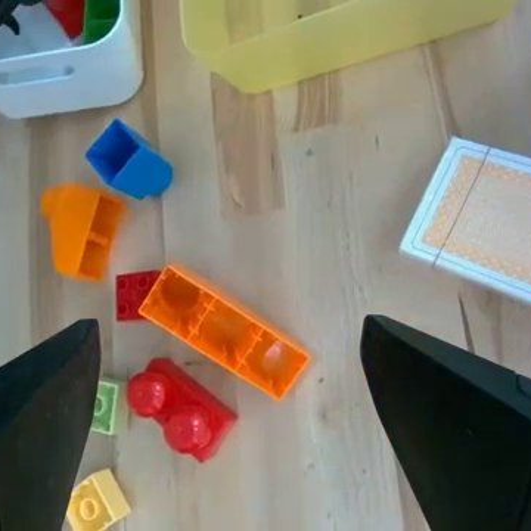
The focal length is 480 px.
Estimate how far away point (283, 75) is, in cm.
30.2
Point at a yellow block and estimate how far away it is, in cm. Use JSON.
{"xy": [90, 500], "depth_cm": 30.5}
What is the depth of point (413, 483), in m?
0.09
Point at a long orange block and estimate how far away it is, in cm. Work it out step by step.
Position in the image: (186, 307)
Opposite edges: (154, 285), (297, 377)
Apparent span = √((297 − 154)² + (377 − 285)²) = 170 px
Real span ≈ 9.4 cm
Depth = focal length × real span / apparent span = 480 × 9.4 / 170 = 26.5 cm
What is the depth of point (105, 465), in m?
0.33
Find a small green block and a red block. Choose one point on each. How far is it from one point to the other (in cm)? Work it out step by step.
Small green block: at (111, 413), depth ≈ 31.1 cm
Red block: at (170, 398), depth ≈ 28.4 cm
Gap across the image ≈ 4.3 cm
Depth gap = 31.1 − 28.4 = 2.7 cm
Distance = √(gap across the image² + depth gap²) = √(4.3² + 2.7²) = 5.1 cm
